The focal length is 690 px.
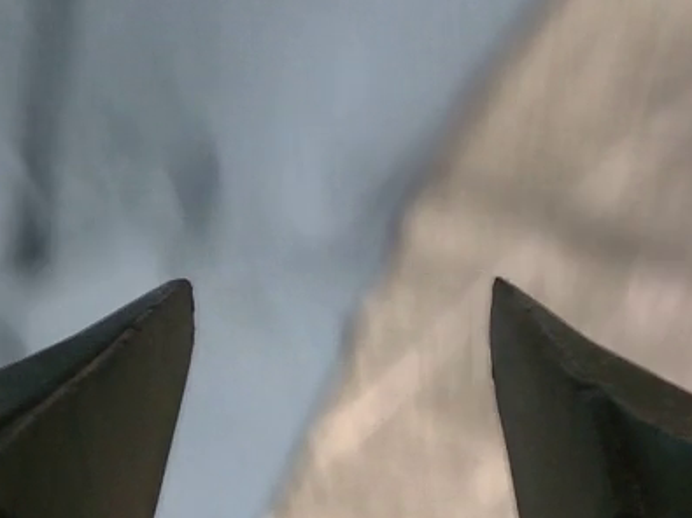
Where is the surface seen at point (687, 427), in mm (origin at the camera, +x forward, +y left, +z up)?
(72, -36, -18)

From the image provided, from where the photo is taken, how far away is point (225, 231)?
240 mm

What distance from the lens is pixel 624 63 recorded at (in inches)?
7.41

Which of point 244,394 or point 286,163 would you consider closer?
point 286,163

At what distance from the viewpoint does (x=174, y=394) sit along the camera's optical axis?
137 millimetres

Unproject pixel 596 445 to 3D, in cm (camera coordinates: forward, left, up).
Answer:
(7.8, -2.8, -2.1)

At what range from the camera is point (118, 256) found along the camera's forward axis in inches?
10.03

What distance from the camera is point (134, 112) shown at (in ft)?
0.748

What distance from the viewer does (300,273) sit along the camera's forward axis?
0.240 meters

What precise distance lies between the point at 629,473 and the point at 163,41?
0.622 ft

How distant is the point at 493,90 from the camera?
0.653 ft

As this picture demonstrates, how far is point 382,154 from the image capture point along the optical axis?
213 millimetres

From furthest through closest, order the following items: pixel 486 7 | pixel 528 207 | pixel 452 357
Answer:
pixel 452 357
pixel 528 207
pixel 486 7

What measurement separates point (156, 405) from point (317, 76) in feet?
0.385

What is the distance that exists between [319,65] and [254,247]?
0.069 metres

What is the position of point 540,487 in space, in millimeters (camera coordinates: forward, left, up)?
(104, -29, -34)

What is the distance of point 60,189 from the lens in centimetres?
24.8

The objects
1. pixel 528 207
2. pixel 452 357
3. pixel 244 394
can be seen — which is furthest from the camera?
pixel 244 394

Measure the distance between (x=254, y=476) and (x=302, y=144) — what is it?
142mm

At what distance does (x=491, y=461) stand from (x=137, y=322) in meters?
0.174

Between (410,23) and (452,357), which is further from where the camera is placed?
(452,357)

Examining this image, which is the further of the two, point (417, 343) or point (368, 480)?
point (368, 480)

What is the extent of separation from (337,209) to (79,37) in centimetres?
10.0
